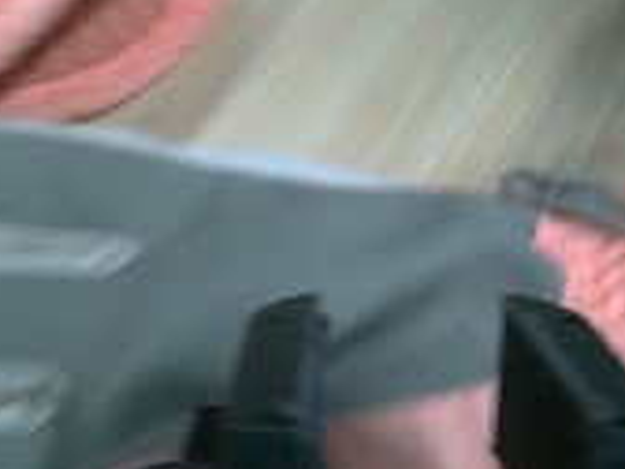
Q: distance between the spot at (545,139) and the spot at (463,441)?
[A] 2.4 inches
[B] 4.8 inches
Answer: [B]
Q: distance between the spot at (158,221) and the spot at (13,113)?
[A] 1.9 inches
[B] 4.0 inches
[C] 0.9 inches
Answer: [A]
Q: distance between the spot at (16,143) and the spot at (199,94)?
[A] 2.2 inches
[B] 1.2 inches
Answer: [A]
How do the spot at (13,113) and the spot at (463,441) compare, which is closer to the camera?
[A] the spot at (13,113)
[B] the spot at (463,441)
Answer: [B]
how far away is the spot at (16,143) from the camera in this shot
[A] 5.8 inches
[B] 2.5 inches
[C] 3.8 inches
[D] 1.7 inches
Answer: [A]
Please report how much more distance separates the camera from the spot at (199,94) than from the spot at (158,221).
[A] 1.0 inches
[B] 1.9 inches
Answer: [B]
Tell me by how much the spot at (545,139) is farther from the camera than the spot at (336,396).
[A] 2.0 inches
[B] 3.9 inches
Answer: [B]
